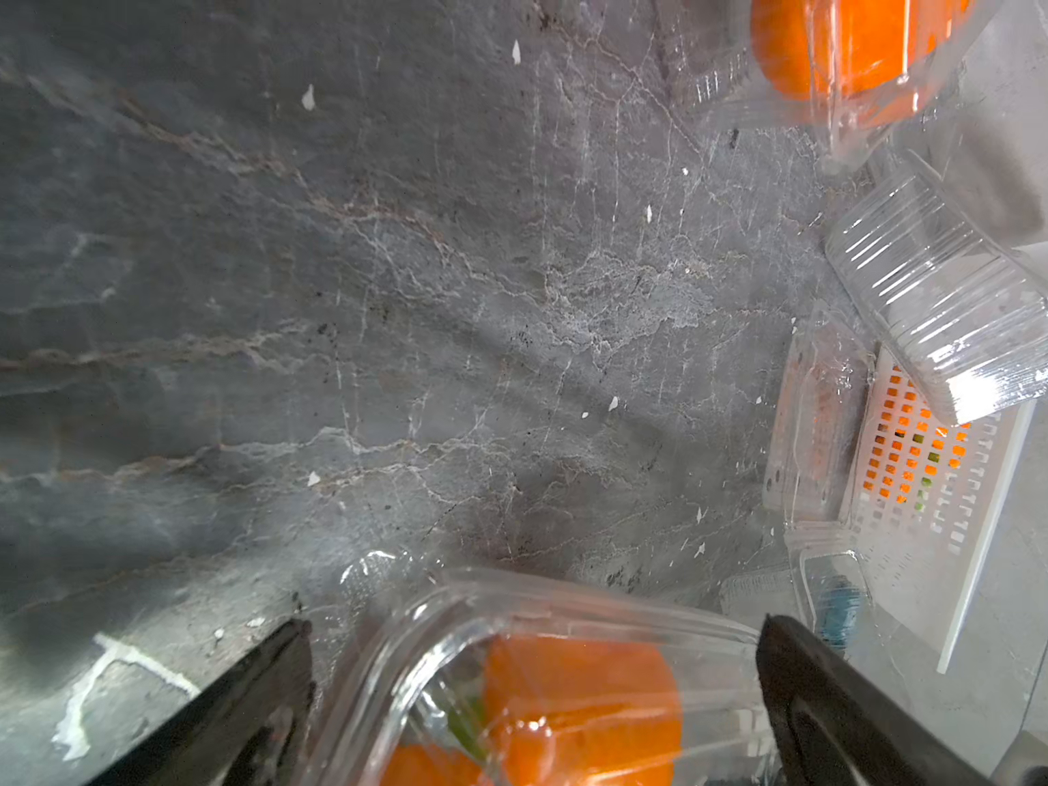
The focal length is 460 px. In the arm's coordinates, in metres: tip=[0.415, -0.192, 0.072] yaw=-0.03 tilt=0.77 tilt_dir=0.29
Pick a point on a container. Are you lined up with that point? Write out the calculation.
Container: at (976, 326)
Spot straight below the gripper: (413, 539)
Offset right in the picture ≈ 0.260 m
Offset up in the picture ≈ 0.045 m
Picture right, in the arm's axes = (cos(yaw), sin(yaw)) = (cos(-0.03), sin(-0.03)) = (1.000, -0.030)
Picture up, in the arm's axes = (-sin(yaw), cos(yaw)) = (0.030, 1.000)
Move = offset right * picture right + offset up * picture up = 0.260 * (1.000, -0.030) + 0.045 * (0.030, 1.000) = (0.261, 0.037) m
Target = tip + move = (0.415, -0.192) + (0.261, 0.037) = (0.676, -0.155) m
Distance to move = sqrt(0.261^2 + 0.037^2) = 0.264 m
Lined up (within 0.02 m)? 0.264 >= 0.02, so no
